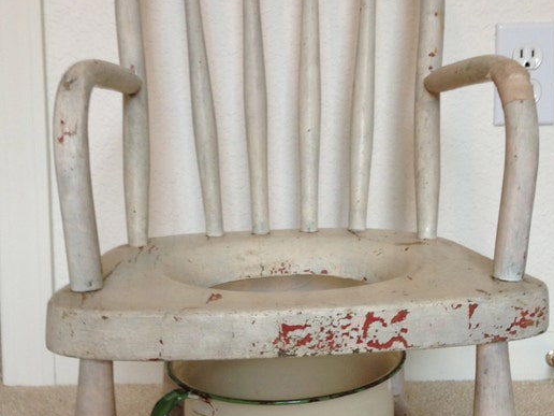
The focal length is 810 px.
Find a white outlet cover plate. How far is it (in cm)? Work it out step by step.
Location: (539, 74)
Endpoints: (525, 23), (541, 125)
Size in pixels = √((541 − 525)² + (125 − 23)²) = 103 px
Actual size ≈ 11.3 cm
Depth = focal length × actual size ÷ size in pixels = 810 × 11.3 ÷ 103 = 88.9 cm
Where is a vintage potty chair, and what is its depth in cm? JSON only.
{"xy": [316, 151], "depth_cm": 78.4}
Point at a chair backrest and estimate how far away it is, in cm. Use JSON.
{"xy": [253, 34], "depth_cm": 77.7}
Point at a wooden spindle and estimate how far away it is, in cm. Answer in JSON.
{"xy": [254, 62], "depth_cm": 77.8}
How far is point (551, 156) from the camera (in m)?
0.905
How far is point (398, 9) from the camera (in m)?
0.883
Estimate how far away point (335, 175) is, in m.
0.899
